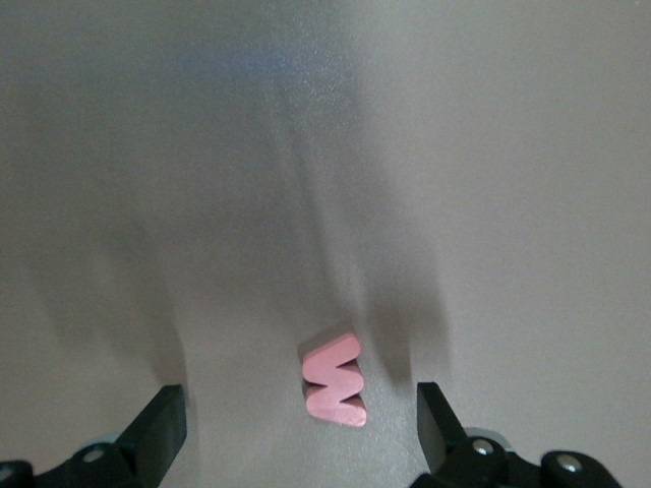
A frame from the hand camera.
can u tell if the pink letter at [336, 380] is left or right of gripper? right
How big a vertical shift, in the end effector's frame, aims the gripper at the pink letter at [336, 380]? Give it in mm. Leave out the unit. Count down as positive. -8
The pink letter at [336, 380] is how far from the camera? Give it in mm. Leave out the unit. 153
